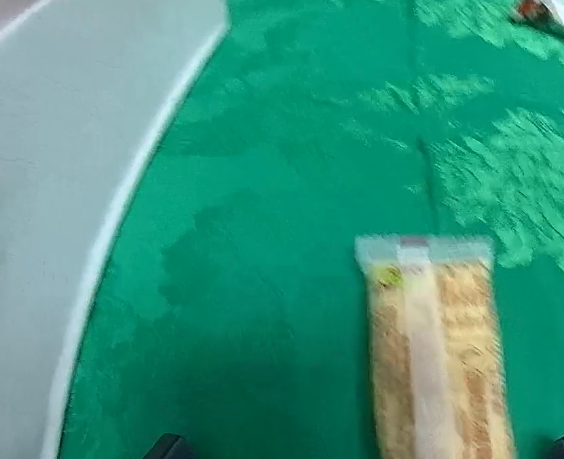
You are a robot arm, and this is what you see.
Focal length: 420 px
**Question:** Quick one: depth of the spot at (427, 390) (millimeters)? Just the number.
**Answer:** 97

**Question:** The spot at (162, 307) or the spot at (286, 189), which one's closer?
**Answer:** spot at (162, 307)

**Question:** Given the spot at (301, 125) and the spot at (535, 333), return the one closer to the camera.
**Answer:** spot at (535, 333)

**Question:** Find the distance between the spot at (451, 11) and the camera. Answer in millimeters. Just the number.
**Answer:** 281

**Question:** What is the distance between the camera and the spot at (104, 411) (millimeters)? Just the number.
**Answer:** 124

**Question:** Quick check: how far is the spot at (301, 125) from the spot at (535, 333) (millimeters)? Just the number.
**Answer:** 139

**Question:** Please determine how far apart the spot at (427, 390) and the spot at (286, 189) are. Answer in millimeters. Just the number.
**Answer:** 100

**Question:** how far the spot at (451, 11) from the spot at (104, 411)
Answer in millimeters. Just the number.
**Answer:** 339

